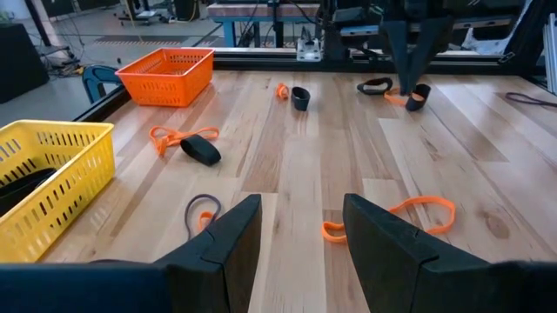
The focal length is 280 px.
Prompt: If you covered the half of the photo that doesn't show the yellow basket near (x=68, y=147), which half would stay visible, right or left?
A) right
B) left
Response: B) left

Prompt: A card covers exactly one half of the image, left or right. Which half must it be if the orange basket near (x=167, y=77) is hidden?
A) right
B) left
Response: B) left

